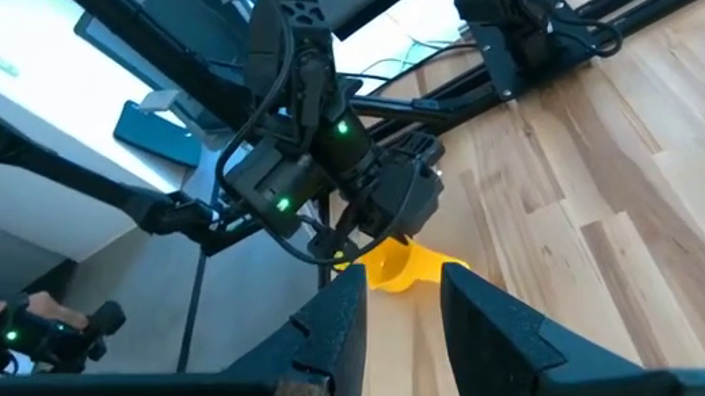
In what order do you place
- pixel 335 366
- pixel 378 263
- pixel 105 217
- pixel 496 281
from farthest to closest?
pixel 105 217, pixel 378 263, pixel 496 281, pixel 335 366

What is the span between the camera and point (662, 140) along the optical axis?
1.407ft

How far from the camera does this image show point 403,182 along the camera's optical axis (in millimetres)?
402

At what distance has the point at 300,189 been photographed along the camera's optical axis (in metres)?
0.38

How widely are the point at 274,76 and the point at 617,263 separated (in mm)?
346

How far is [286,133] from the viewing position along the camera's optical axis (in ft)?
1.21

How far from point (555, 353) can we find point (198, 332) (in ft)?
7.70

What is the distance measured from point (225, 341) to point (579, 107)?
188.6cm

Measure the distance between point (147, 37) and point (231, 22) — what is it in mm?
1783

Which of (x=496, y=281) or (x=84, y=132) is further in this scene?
(x=84, y=132)

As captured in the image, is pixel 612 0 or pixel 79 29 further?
pixel 79 29

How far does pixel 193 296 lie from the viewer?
2.38 metres

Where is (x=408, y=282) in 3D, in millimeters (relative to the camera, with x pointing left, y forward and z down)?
(-64, 489, 95)

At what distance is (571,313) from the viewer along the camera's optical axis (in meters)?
0.40

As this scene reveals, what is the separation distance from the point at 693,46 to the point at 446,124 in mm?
288

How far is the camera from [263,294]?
2.02 m

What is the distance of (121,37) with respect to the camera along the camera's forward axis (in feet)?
1.62

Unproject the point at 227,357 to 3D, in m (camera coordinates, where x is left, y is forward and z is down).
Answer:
(0.552, 1.943, 0.705)

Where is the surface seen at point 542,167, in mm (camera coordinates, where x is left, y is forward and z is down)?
(-219, 497, -35)

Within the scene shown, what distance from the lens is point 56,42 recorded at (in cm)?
263.9

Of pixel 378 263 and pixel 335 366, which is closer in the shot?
pixel 335 366

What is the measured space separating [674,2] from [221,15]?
6.449 ft

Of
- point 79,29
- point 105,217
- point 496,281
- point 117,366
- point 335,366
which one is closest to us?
point 335,366
